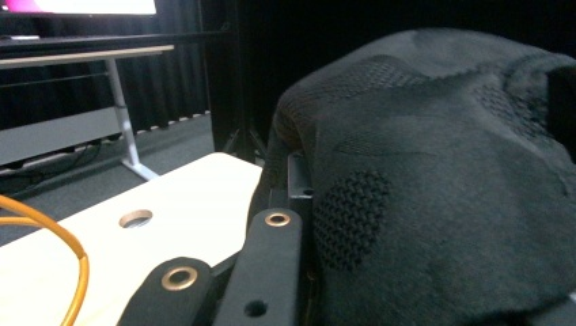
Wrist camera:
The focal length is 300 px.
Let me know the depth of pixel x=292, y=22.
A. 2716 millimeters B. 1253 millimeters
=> B. 1253 millimeters
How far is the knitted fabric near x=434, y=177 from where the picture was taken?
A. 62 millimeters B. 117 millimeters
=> A. 62 millimeters
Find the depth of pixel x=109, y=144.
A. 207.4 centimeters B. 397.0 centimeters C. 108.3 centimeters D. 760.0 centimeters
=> A. 207.4 centimeters
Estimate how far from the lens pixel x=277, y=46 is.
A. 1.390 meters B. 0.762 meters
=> A. 1.390 meters
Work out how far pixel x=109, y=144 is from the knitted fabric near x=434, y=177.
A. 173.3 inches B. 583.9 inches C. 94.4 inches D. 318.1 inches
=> C. 94.4 inches
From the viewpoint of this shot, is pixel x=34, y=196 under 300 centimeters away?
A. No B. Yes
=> B. Yes
